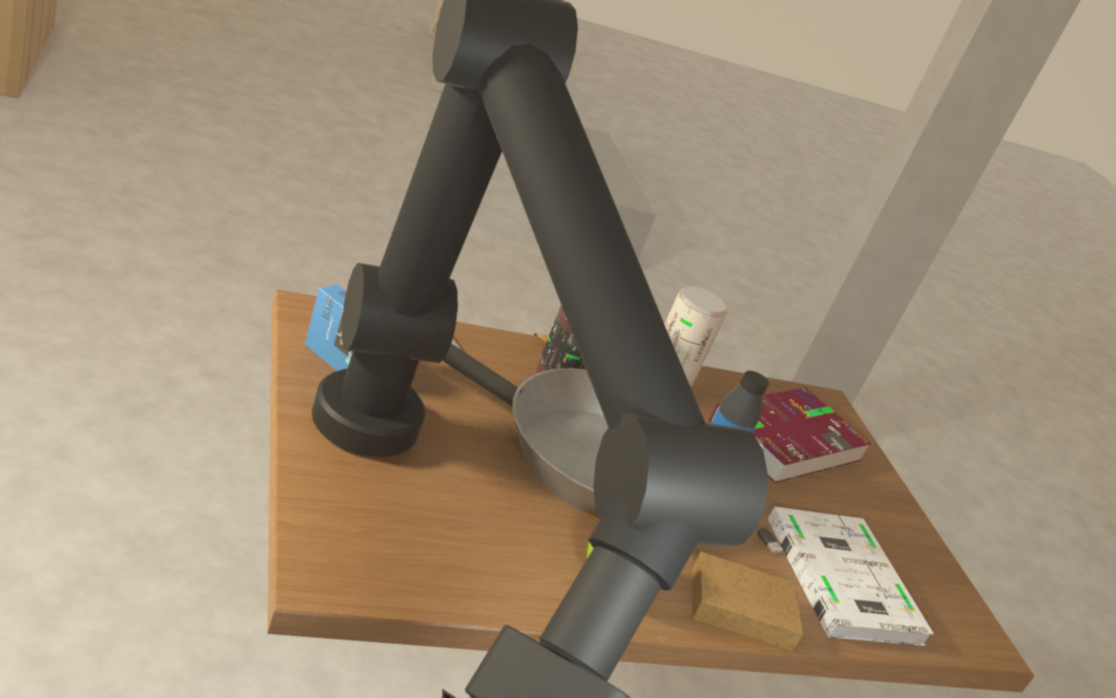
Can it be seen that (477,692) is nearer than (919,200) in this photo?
Yes

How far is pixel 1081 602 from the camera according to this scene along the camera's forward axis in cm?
264.3

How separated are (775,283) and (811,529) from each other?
243.2cm

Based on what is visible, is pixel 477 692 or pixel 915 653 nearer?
pixel 477 692

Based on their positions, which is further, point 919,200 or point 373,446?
point 919,200

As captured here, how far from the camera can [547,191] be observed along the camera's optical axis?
85.1cm

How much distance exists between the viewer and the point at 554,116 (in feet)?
2.851

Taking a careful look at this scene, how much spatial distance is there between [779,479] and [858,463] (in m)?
0.157

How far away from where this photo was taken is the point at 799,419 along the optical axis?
4.767 feet

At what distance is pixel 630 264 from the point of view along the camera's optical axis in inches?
33.02

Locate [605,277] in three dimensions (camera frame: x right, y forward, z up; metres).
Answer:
(0.035, 0.825, 0.052)

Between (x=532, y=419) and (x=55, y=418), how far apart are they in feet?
3.726

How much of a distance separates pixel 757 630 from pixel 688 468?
40.0 cm

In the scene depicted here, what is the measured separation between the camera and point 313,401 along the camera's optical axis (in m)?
1.194

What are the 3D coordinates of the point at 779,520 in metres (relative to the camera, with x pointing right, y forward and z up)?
(0.247, 1.268, -0.191)

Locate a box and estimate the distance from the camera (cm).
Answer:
(745,601), 111.2 cm

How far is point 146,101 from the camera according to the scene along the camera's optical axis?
322.4 centimetres

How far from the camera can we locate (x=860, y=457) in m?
1.473

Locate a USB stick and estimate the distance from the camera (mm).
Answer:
(769, 540), 1241 mm
